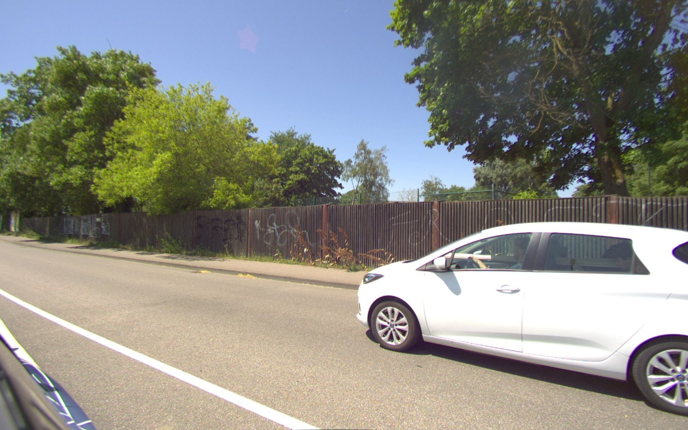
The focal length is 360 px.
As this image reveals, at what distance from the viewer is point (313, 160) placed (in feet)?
225

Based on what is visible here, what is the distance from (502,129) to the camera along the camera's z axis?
15728mm

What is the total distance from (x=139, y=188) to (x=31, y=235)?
2741cm

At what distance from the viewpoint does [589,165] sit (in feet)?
60.8

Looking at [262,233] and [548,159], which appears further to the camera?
[548,159]

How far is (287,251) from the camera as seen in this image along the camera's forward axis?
13.5 metres

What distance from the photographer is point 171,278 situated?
1064cm

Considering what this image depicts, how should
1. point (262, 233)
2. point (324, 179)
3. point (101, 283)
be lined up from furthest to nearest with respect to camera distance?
point (324, 179)
point (262, 233)
point (101, 283)

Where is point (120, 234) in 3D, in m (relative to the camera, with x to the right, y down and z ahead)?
(-13.22, 1.20, 21.64)

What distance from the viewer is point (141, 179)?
576 inches

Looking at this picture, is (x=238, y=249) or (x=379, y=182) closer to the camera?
(x=238, y=249)

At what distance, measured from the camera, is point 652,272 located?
2.95 meters

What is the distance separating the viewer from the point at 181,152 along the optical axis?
1597 cm

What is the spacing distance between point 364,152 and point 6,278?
71.9m

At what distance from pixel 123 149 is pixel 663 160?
83.7 ft

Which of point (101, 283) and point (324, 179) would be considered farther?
point (324, 179)

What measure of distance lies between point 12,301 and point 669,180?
47322 millimetres

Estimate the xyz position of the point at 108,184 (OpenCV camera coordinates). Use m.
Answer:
(-11.11, -1.36, 17.26)

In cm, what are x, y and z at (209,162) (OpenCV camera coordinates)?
(-590, -227, 1626)

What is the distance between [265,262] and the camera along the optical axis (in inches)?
530

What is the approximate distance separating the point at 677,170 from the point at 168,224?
44.2 m

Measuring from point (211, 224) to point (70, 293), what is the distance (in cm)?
849

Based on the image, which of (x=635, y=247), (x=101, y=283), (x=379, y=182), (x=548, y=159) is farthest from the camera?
(x=379, y=182)
